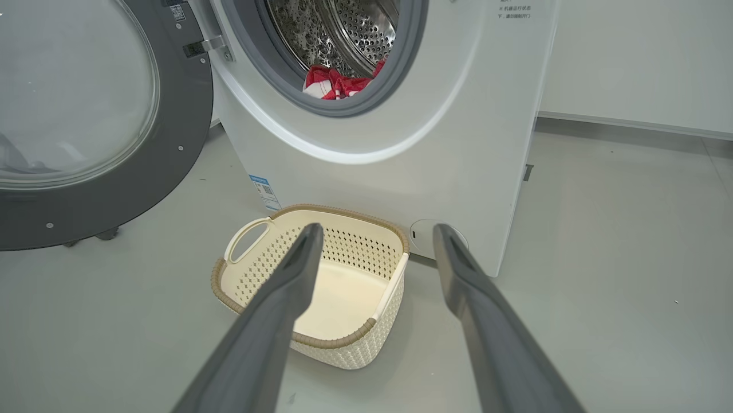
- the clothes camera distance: 0.44 meters
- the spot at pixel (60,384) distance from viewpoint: 0.48 meters
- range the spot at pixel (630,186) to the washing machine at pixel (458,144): 0.60 meters
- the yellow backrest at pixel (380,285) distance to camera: not in view
